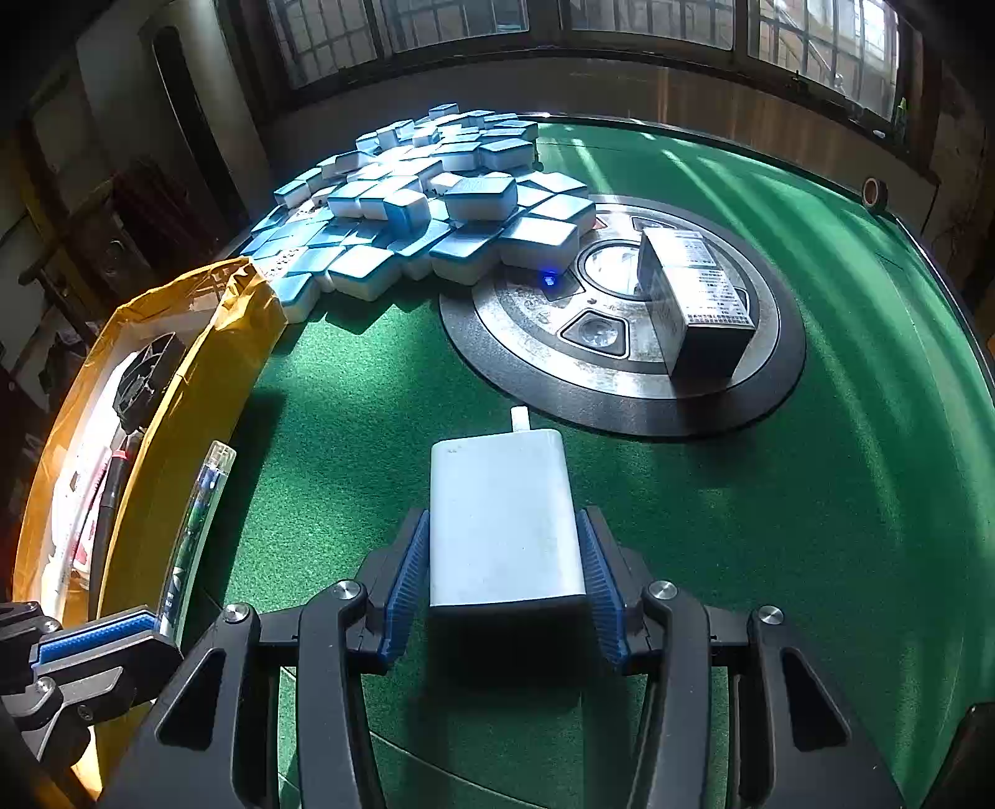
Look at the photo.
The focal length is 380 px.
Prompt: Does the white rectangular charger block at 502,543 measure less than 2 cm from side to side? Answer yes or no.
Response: no

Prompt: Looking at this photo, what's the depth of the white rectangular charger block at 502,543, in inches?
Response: Roughly 4.1 in.

